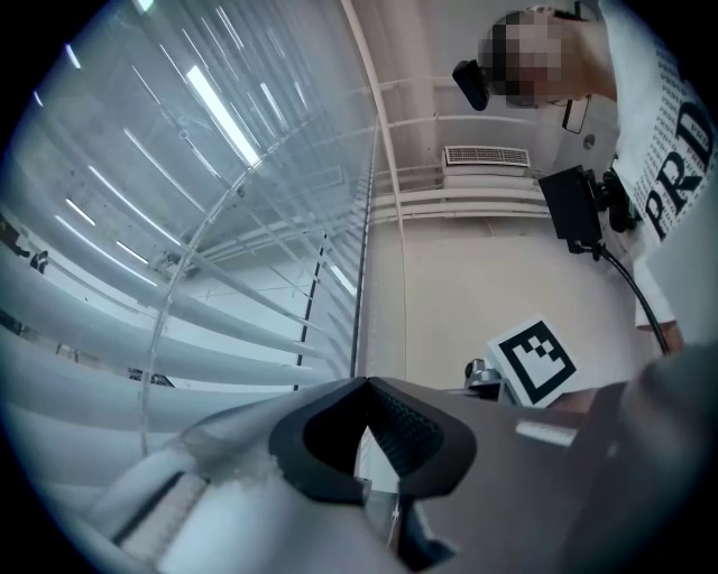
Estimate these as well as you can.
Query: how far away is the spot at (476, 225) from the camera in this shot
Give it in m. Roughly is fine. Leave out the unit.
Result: 2.1
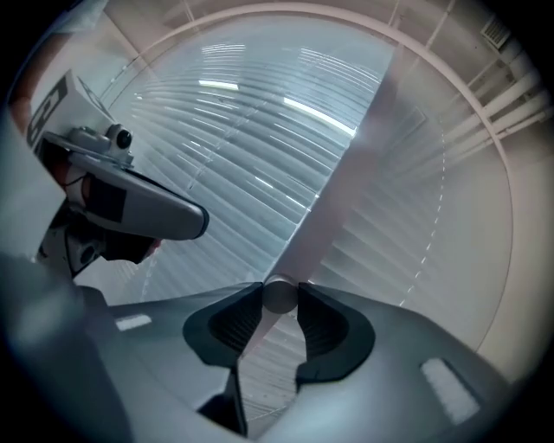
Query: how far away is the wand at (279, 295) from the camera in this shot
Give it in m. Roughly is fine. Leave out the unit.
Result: 0.1
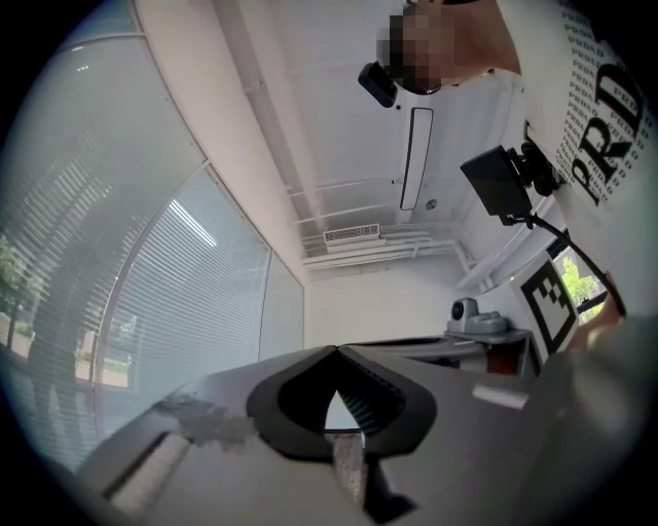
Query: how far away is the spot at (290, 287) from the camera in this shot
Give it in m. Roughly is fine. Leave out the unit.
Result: 2.5
